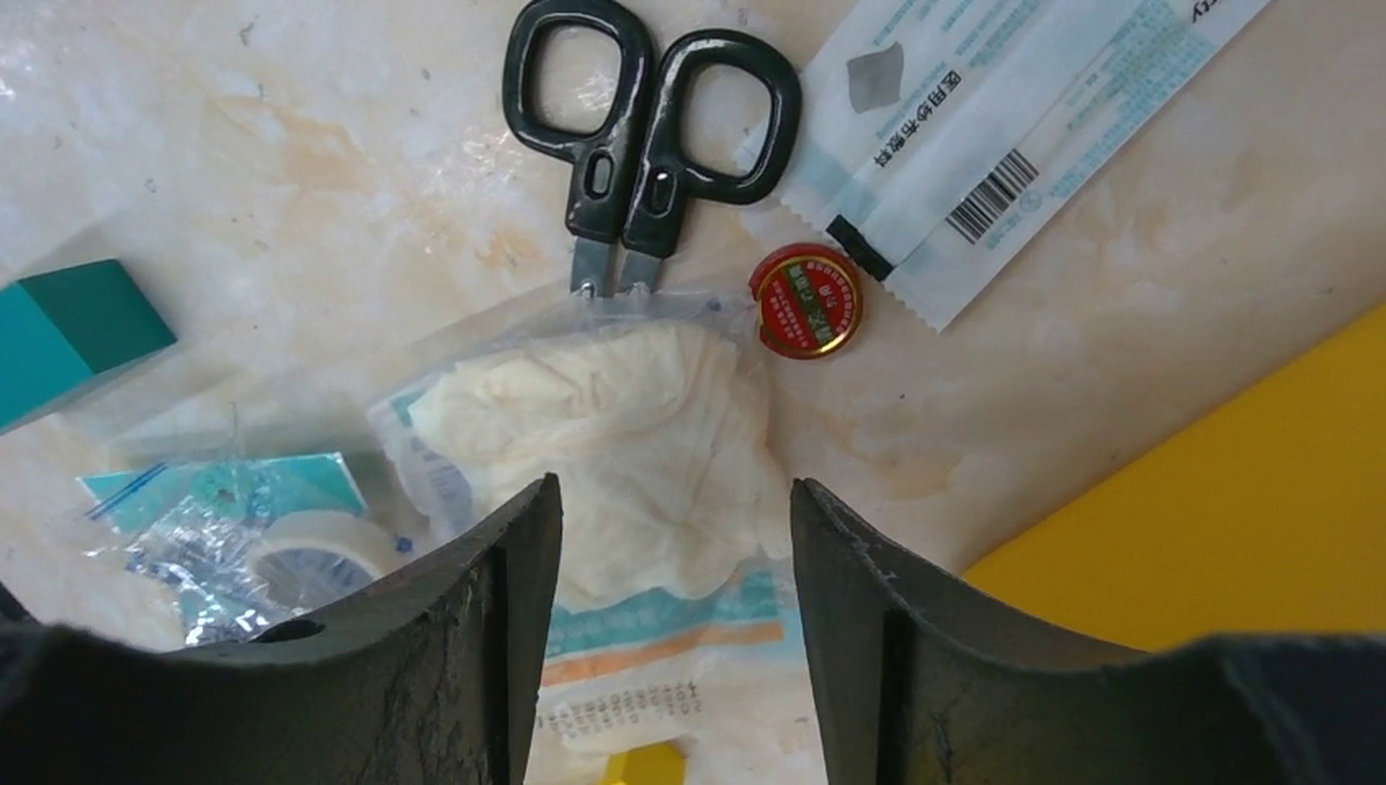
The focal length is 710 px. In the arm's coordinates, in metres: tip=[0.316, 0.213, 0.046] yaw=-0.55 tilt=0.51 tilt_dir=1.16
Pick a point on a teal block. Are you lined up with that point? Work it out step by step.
Teal block: pixel (84, 326)
Going straight down, the gripper lands at: (685, 436)
Offset right in the picture ≈ -0.142 m
Offset up in the picture ≈ 0.027 m
Picture right, in the arm's axes = (cos(yaw), sin(yaw)) = (cos(-0.55), sin(-0.55)) = (0.853, -0.523)
Picture up, in the arm's axes = (-sin(yaw), cos(yaw)) = (0.523, 0.853)
Move = offset right · picture right + offset up · picture up = -0.142 · (0.853, -0.523) + 0.027 · (0.523, 0.853) = (-0.107, 0.097) m
New position = tip + move = (0.316, 0.213) + (-0.107, 0.097) = (0.209, 0.310) m
Length of the move = √((-0.107)² + 0.097²) = 0.144 m
Lined up (within 0.02 m)? 0.144 ≥ 0.02, so no
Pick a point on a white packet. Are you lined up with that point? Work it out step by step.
White packet: pixel (979, 97)
Going straight down, the gripper lands at: (685, 436)
Offset right in the picture ≈ 0.060 m
Offset up in the picture ≈ 0.079 m
Picture right, in the arm's axes = (cos(yaw), sin(yaw)) = (cos(-0.55), sin(-0.55)) = (0.853, -0.523)
Picture up, in the arm's axes = (-sin(yaw), cos(yaw)) = (0.523, 0.853)
Move = offset right · picture right + offset up · picture up = 0.060 · (0.853, -0.523) + 0.079 · (0.523, 0.853) = (0.092, 0.036) m
New position = tip + move = (0.316, 0.213) + (0.092, 0.036) = (0.408, 0.249) m
Length of the move = √(0.092² + 0.036²) = 0.099 m
Lined up (within 0.02 m)? 0.099 ≥ 0.02, so no
